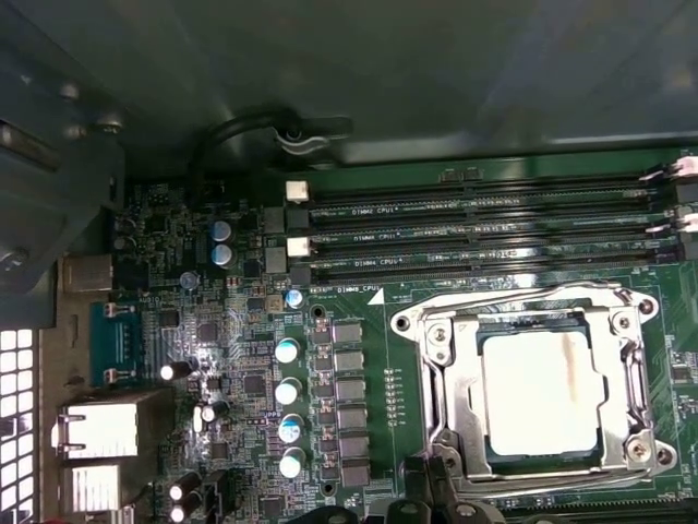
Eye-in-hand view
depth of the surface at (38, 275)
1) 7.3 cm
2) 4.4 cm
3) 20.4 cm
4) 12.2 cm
4
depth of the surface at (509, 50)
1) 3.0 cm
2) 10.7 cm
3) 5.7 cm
2
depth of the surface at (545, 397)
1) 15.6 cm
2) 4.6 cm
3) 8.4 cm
1
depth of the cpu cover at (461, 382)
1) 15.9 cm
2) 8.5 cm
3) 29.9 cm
1
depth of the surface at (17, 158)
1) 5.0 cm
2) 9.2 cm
2
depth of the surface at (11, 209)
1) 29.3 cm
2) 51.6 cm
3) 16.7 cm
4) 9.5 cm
4
